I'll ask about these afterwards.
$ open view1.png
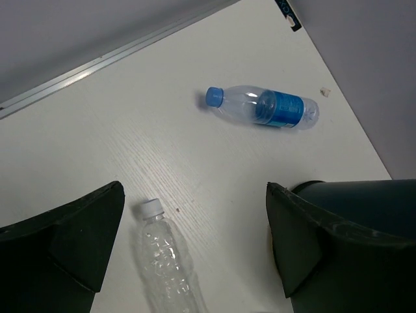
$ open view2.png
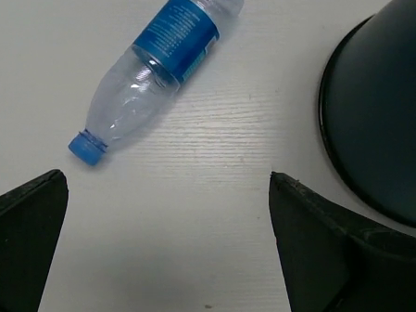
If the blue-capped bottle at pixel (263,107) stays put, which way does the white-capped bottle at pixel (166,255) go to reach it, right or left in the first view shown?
Right.
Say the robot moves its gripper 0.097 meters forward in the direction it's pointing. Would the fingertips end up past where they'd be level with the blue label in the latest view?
No.
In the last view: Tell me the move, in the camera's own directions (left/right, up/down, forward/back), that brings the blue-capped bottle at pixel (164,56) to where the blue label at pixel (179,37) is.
0.013 meters to the right, 0.017 meters up, 0.001 meters forward.
